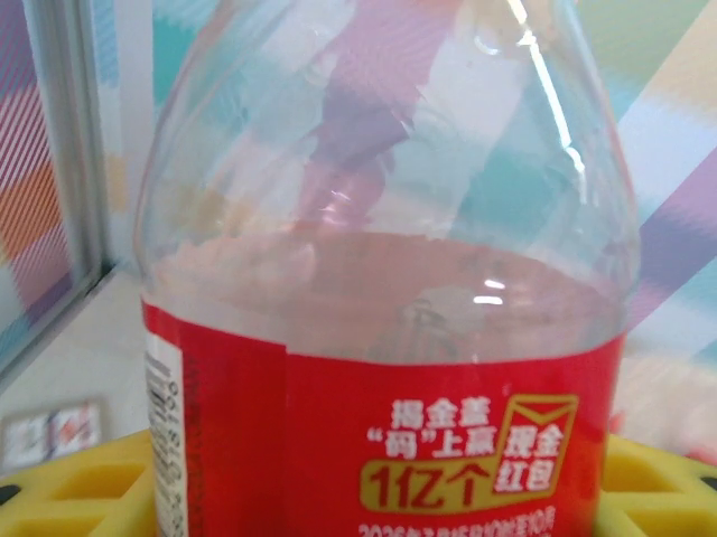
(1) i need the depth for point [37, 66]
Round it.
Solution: It's about 42 centimeters away.
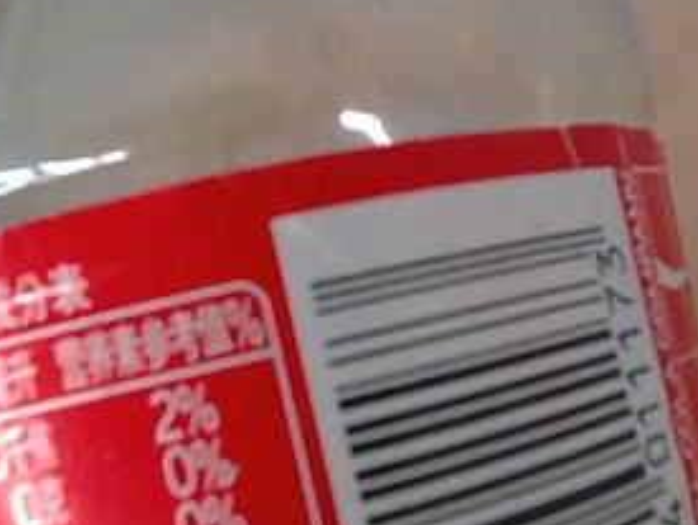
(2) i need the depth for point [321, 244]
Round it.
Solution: It's about 5 centimeters away.
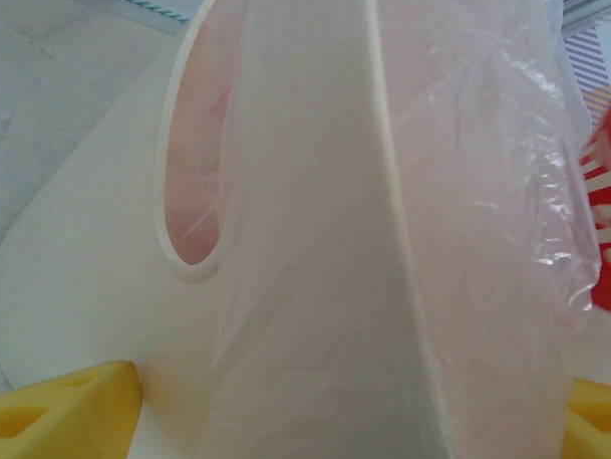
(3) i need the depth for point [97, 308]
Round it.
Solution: It's about 11 centimeters away.
